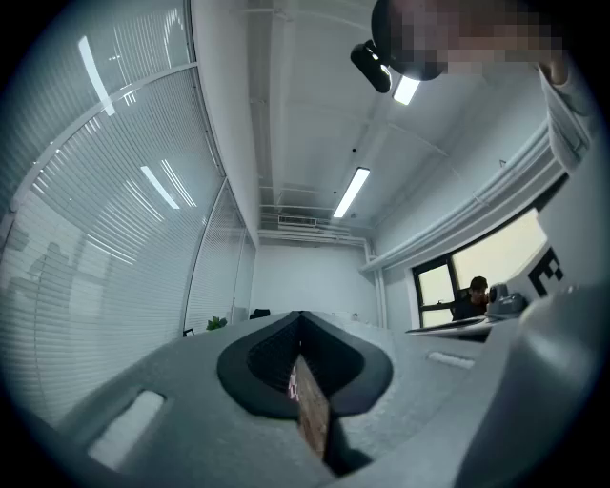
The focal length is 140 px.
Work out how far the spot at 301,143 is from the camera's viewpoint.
The distance from the camera to the spot at 301,143 is 215.7 centimetres.

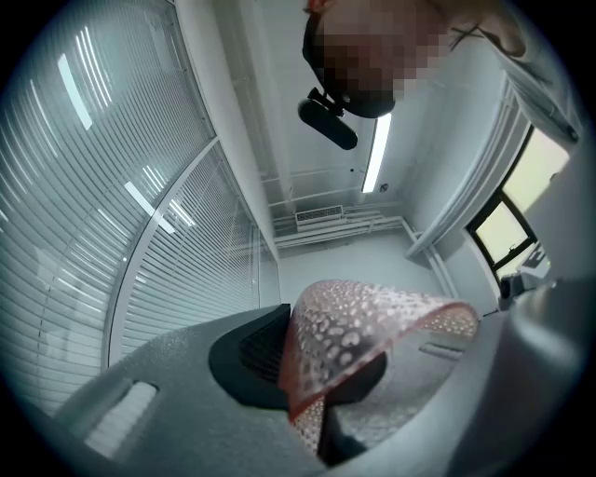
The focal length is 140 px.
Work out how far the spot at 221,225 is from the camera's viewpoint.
The distance from the camera to the spot at 221,225 is 85.7 centimetres.

